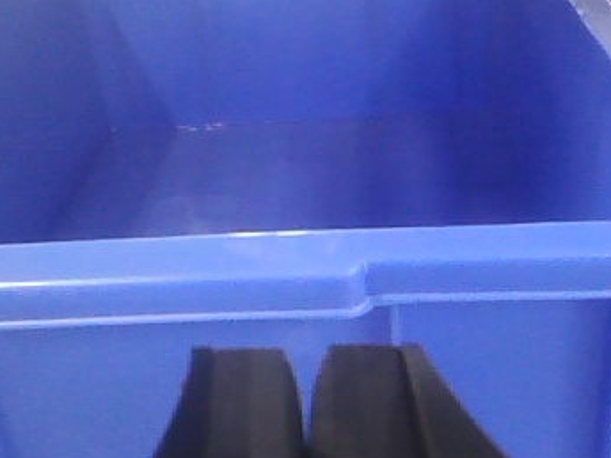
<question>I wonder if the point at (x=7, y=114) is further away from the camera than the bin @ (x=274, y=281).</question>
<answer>Yes</answer>
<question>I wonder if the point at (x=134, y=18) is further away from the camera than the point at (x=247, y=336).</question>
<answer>Yes</answer>
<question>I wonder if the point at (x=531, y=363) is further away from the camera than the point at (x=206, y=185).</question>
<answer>No</answer>
